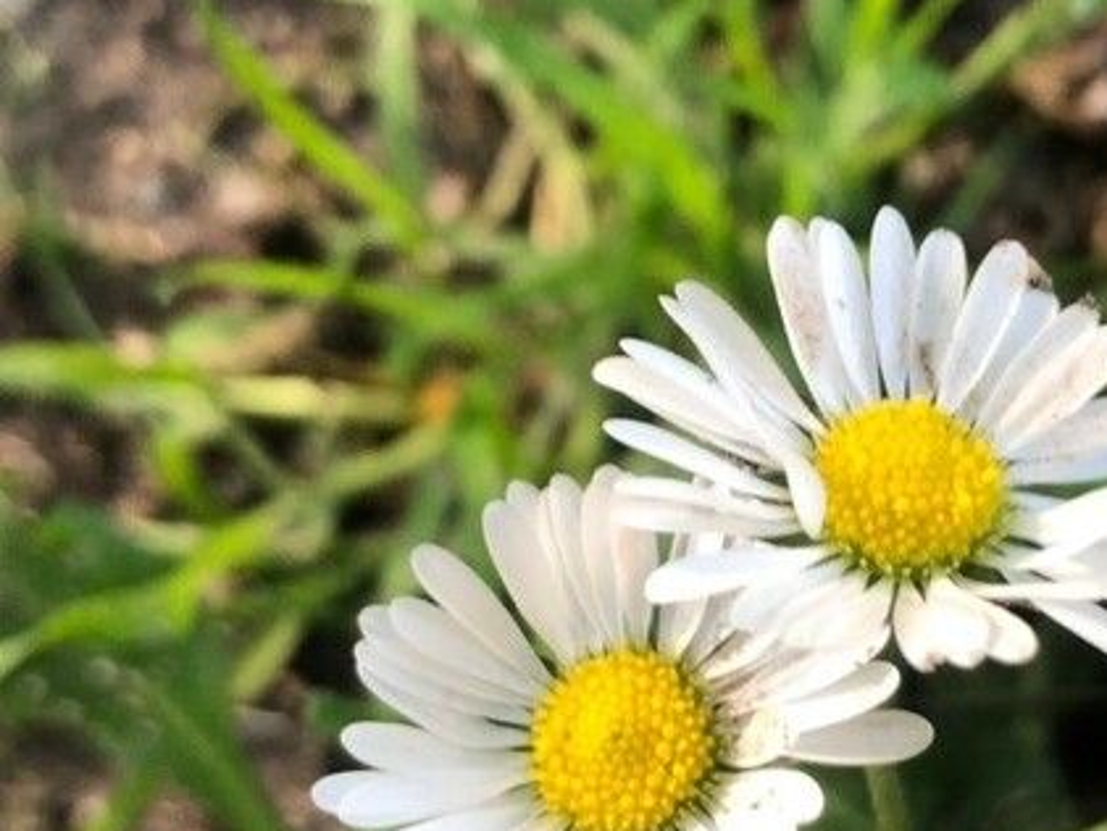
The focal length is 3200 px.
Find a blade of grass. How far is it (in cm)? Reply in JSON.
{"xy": [308, 130], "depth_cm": 14.6}
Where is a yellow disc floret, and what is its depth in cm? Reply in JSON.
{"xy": [621, 745], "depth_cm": 11.7}
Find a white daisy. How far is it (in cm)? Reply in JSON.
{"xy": [911, 456], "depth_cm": 11.4}
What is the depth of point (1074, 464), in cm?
11.5
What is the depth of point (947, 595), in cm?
11.1
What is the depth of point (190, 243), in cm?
16.4
